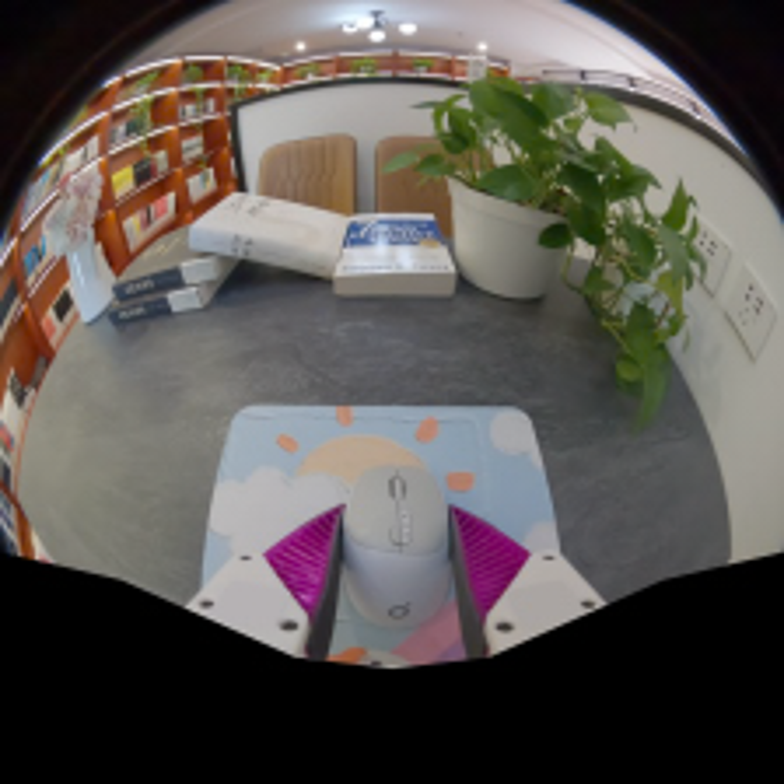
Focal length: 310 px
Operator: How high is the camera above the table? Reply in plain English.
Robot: The camera is 0.206 metres above the table.
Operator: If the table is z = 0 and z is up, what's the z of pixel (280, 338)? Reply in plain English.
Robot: Measured up from the table, pixel (280, 338) is at 0.000 metres.
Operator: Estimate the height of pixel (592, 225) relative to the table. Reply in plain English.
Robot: Relative to the table, the height of pixel (592, 225) is 0.142 metres.
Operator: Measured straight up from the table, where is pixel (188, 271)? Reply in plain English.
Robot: Measured up from the table, pixel (188, 271) is at 0.054 metres.
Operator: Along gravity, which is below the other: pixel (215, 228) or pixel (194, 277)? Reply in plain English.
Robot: The one that's lower is pixel (194, 277).
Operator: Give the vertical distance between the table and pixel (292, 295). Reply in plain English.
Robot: Measured up from the table, pixel (292, 295) is at 0.000 metres.
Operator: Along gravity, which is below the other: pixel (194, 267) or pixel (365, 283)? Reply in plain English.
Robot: Of pixel (194, 267) and pixel (365, 283), pixel (365, 283) is lower.
